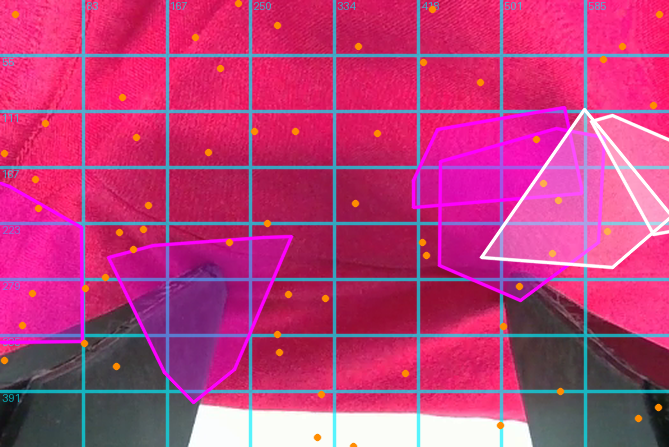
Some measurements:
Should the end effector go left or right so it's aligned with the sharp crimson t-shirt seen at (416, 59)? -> For the sharp crimson t-shirt seen at (416, 59), it's right.
